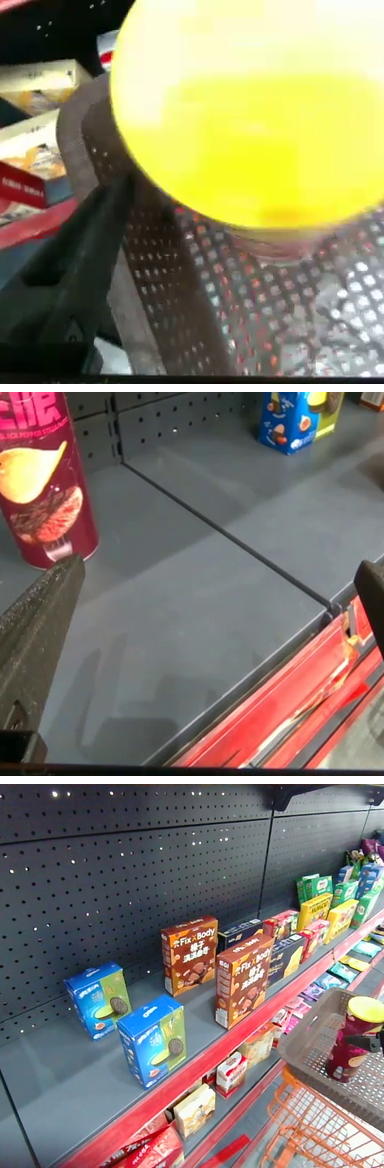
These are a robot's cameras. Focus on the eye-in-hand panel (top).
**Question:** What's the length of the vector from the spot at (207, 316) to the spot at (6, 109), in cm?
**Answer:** ~51.2cm

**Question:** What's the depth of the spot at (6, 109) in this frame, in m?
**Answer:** The depth is 0.621m.

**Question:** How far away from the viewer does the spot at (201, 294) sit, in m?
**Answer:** It's roughly 0.300m from the lens.

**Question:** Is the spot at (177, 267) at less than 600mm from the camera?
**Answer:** Yes

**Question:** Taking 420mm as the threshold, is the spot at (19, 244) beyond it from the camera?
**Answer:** Yes

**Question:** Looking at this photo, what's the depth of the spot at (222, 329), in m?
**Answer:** About 0.301m from the camera.

